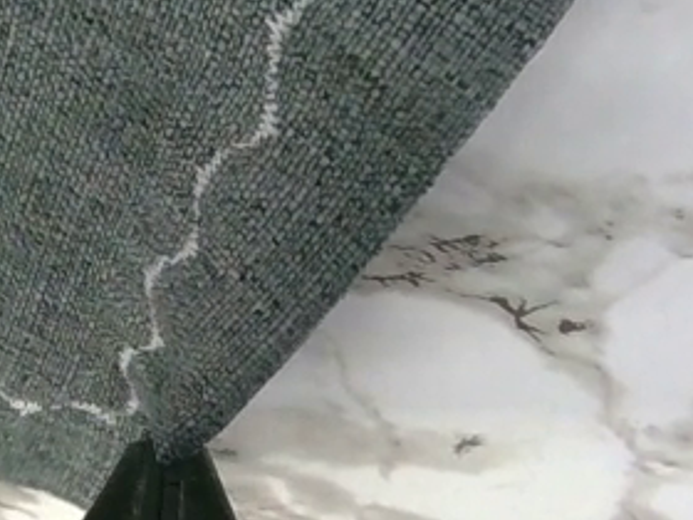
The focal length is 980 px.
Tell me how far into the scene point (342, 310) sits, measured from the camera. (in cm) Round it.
14 centimetres

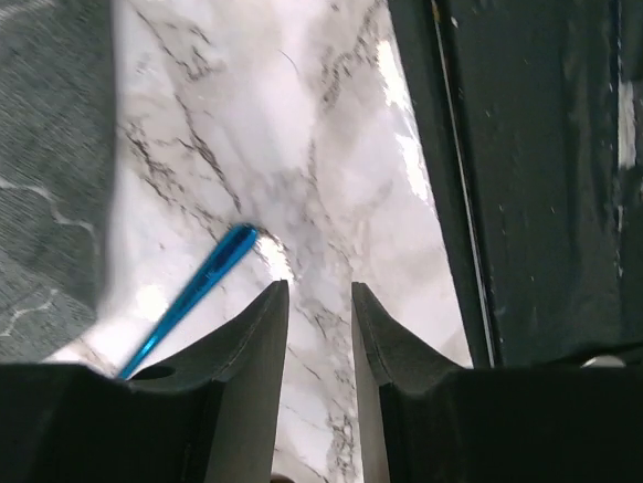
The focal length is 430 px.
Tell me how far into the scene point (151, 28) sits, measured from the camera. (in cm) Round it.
14 centimetres

